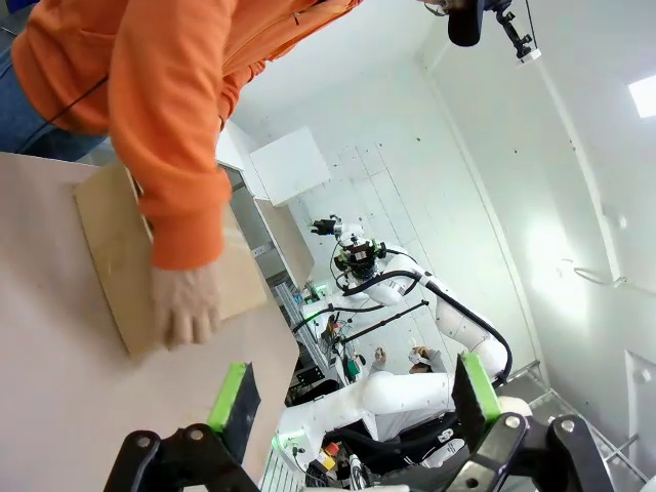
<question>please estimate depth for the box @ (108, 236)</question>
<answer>0.41 m</answer>
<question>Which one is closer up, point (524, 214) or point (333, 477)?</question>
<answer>Point (333, 477)</answer>
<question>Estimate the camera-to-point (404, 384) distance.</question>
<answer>0.98 m</answer>
